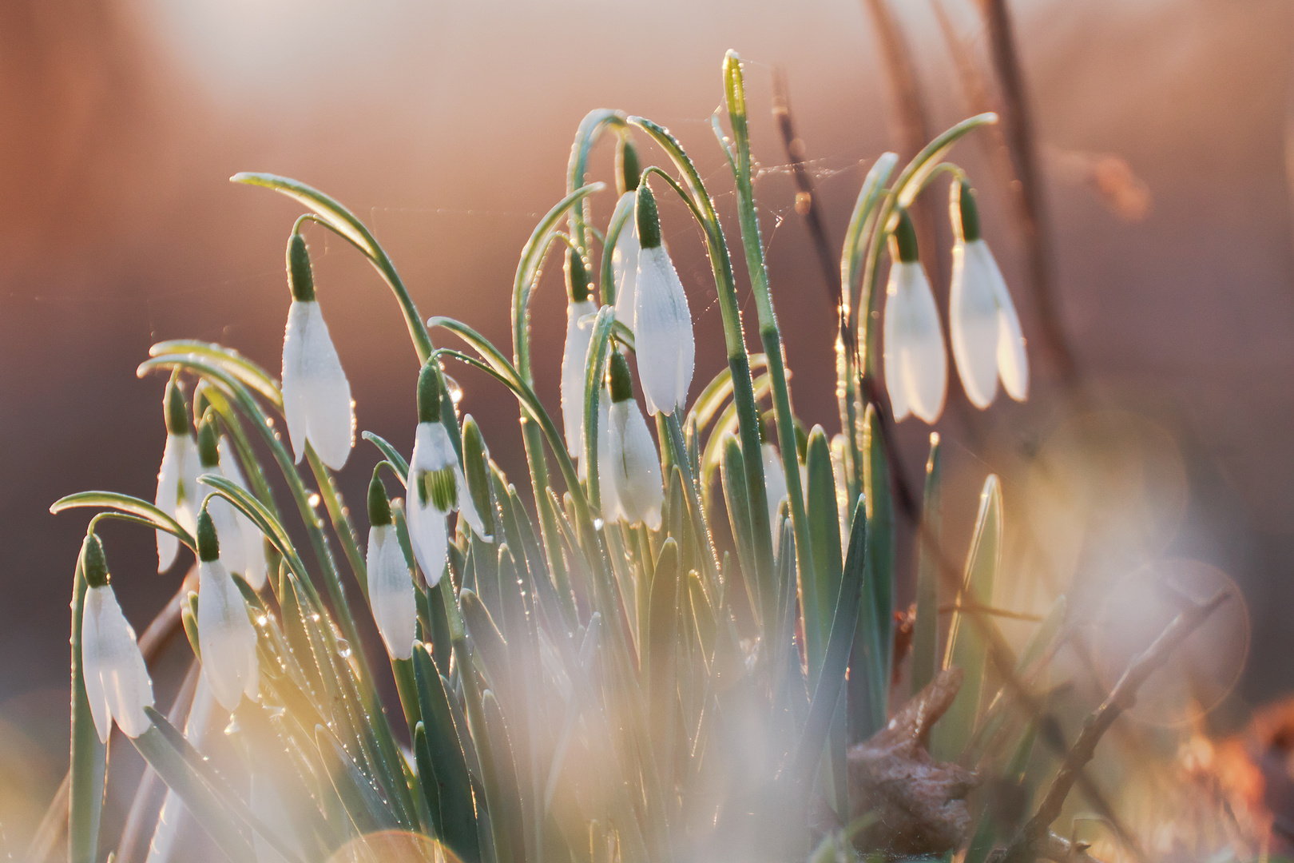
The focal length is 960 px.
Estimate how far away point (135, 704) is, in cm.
11.4
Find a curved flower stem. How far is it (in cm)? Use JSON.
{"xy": [765, 320], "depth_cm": 12.1}
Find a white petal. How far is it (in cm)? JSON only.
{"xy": [663, 332], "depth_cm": 11.2}
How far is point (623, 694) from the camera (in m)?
0.121
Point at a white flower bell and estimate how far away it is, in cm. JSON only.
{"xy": [312, 373], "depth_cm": 11.9}
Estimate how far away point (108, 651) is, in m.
0.115
